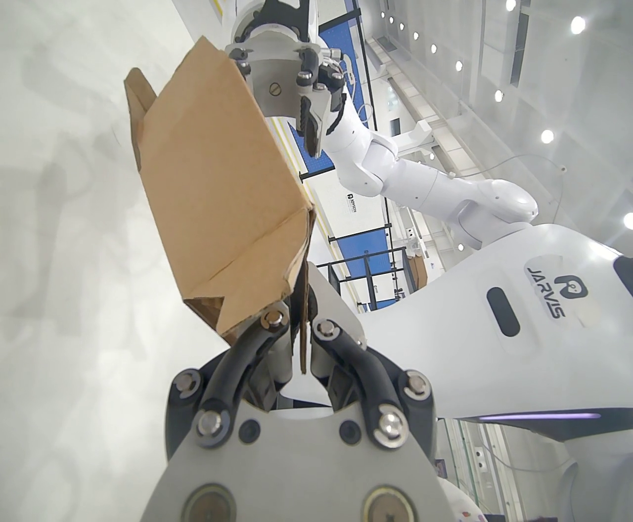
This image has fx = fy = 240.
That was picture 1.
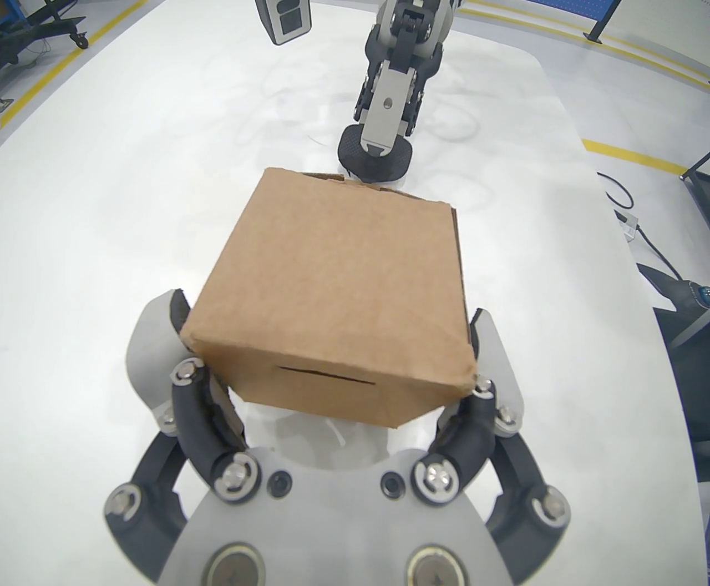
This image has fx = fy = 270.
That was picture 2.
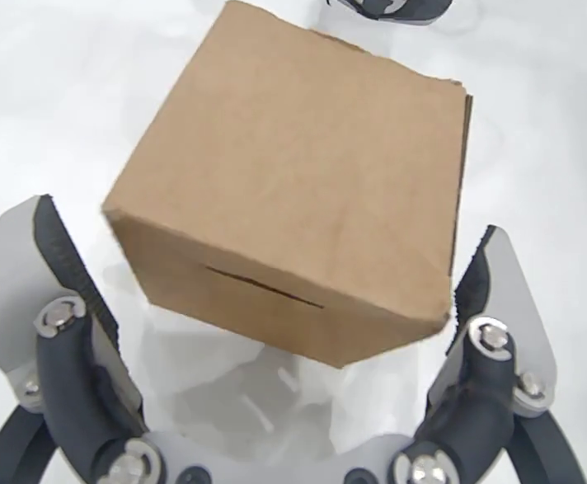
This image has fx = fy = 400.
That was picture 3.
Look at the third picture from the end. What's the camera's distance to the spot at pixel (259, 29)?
0.168 m
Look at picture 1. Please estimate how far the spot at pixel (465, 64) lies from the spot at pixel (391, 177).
5.815 m
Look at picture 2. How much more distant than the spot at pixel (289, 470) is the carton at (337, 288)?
0.024 m
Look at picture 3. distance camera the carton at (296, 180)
0.091 m
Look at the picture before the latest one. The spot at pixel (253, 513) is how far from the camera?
0.053 m
